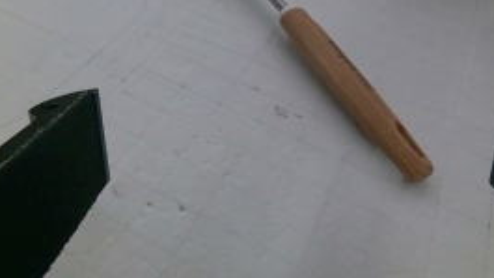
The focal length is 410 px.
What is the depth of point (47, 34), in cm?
24.3
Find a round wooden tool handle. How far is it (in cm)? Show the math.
Location: (342, 79)
Opposite edges: (286, 11), (424, 176)
Size in the image = sqrt((424 - 286)^2 + (176 - 11)^2) = 215 px
Real size: about 12.1 cm
Depth = focal length * real size / size in the image = 410 * 12.1 / 215 = 23.1 cm
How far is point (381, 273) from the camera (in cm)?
16.8
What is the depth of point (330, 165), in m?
0.201
